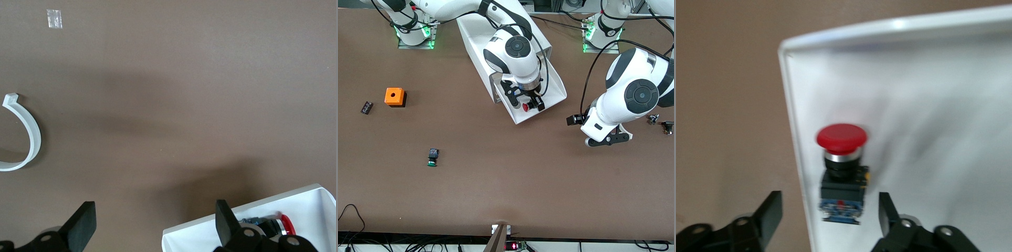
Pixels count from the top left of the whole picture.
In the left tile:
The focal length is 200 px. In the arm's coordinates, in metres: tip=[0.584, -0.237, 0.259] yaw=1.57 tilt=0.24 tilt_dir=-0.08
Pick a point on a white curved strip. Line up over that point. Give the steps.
White curved strip: pixel (32, 134)
Spot straight below the gripper: (166, 116)
Error right in the picture ≈ -0.269 m
Error up in the picture ≈ -0.024 m
Picture right, in the arm's axes = (cos(yaw), sin(yaw)) = (cos(1.57), sin(1.57)) = (0.001, 1.000)
Picture up, in the arm's axes = (-sin(yaw), cos(yaw)) = (-1.000, 0.001)
Move = error right * picture right + error up * picture up = -0.269 * (0.001, 1.000) + (-0.024) * (-1.000, 0.001) = (0.024, -0.269) m
Goal = tip + move = (0.584, -0.237) + (0.024, -0.269) = (0.608, -0.506) m
Distance to move = sqrt(0.024^2 + (-0.269)^2) = 0.270 m
Lined up before moving (within 0.02 m)? 0.270 >= 0.02, so no
